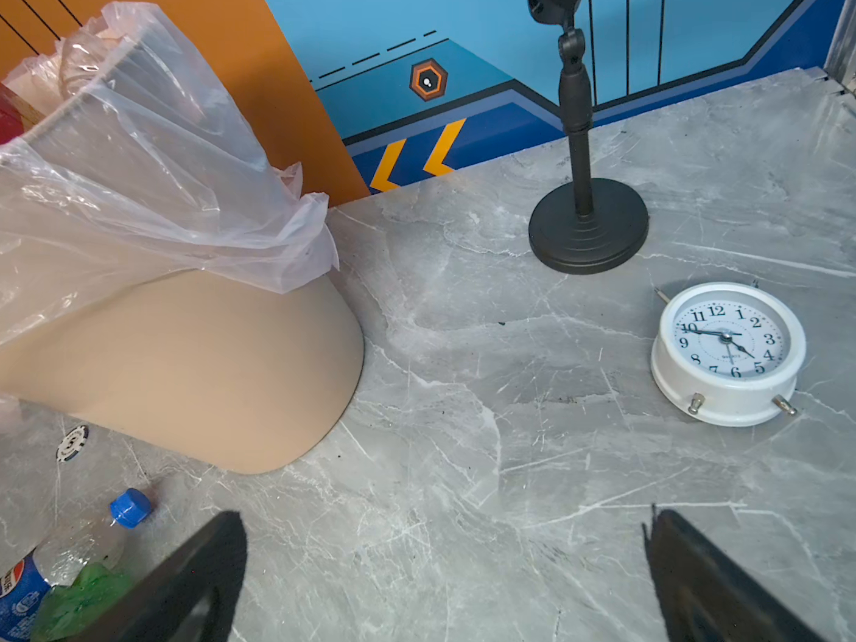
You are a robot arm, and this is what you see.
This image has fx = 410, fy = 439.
Prompt: which direction does the black microphone stand at 587,228 need to be dragged to reach the white round clock at 729,348, right or left?
Response: right

Prompt: What horizontal direction in the frame should the beige bin at 192,373 be shifted so that it lines up with the gripper?
Response: right

Prompt: If the robot picked up the black microphone stand at 587,228 and carried it to the white round clock at 729,348, would that object end up farther from the camera or closer to it than where it started?
Response: closer

Prompt: Is the blue label at 16,592 at a distance of more than 0.21m from the gripper's fingertips, in a straight line? Answer yes or no.
Response: yes

Prompt: With the blue label at 16,592 as the fixed target, is the white round clock at 729,348 moved down or up in the image?
Response: down

Prompt: Does the black microphone stand at 587,228 lie farther from the camera than the beige bin at 192,373, or closer to it?
Response: farther

Prompt: Compared to the black microphone stand at 587,228, is the blue label at 16,592 down or up on screen?
Response: down

